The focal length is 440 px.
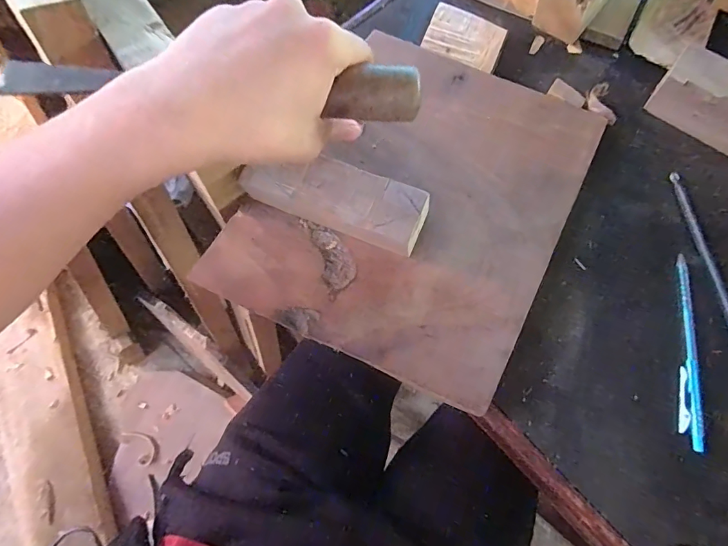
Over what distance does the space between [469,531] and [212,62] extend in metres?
0.524

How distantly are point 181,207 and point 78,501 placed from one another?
29.04 inches

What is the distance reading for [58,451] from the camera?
1.002 meters

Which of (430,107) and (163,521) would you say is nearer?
(430,107)

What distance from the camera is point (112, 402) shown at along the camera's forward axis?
1.050 meters

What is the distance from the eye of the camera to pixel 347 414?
52.6 cm

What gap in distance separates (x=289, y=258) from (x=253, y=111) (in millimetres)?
139

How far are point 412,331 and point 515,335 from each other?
2.87 inches

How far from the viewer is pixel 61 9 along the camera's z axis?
11.13 inches

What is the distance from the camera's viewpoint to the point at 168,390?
1.018 m

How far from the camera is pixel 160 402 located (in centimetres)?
101.5

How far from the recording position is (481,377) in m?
0.293

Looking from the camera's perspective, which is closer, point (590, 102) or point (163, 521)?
point (590, 102)

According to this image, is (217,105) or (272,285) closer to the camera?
(217,105)

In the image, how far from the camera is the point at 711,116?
0.316m

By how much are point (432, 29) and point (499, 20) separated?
0.235 ft

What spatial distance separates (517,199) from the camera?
0.325 m

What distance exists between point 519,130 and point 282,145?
20.3 cm

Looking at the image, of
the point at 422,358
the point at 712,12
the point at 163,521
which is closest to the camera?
the point at 422,358

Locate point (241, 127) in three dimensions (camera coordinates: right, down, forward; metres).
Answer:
(-0.057, -0.069, 0.214)

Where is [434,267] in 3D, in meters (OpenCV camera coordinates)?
(0.054, -0.004, 0.320)

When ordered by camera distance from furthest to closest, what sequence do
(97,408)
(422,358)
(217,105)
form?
1. (97,408)
2. (422,358)
3. (217,105)

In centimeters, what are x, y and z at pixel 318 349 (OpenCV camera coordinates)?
(-5.0, 9.0, 53.0)
